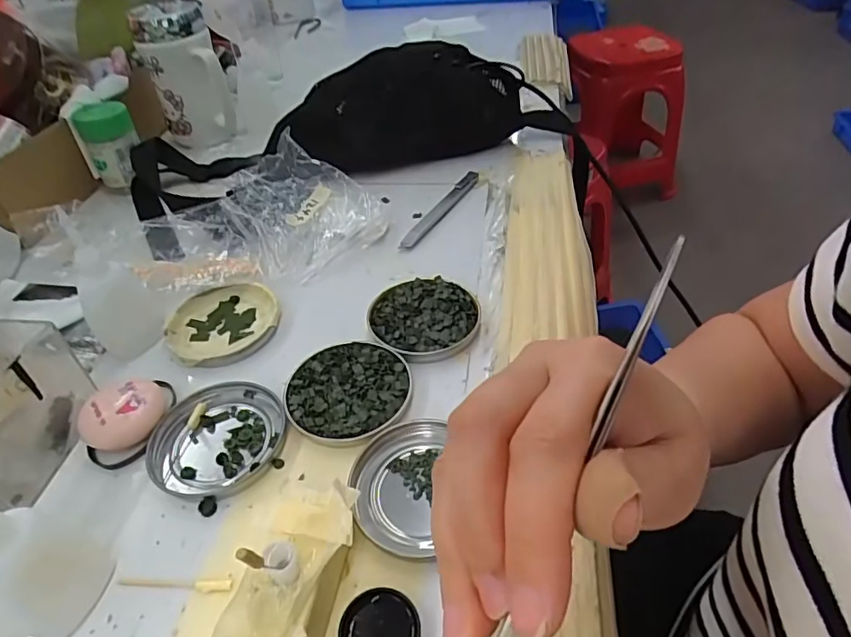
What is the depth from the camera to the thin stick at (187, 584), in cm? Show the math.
Edge pixels: (116, 583), (233, 583)
Real size across the view ≈ 5.8 cm
Size in the image = 233 − 116 = 117 px
Focal length ≈ 540 px
Distance from the camera = focal length × real size / size in the image = 540 × 5.8 / 117 = 26.8 cm
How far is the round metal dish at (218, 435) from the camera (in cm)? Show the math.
Edge pixels: (148, 440), (284, 440)
Real size across the view ≈ 8.2 cm
Size in the image = 284 − 148 = 136 px
Distance from the camera = focal length × real size / size in the image = 540 × 8.2 / 136 = 32.6 cm
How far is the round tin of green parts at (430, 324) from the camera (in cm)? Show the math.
Edge pixels: (366, 317), (480, 317)
Real size across the view ≈ 8.2 cm
Size in the image = 480 − 366 = 114 px
Distance from the camera = focal length × real size / size in the image = 540 × 8.2 / 114 = 38.8 cm
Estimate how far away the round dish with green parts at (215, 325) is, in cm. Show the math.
Edge pixels: (166, 345), (279, 302)
Real size across the view ≈ 8.9 cm
Size in the image = √((279 − 166)² + (345 − 302)²) = 121 px
Distance from the camera = focal length × real size / size in the image = 540 × 8.9 / 121 = 39.7 cm
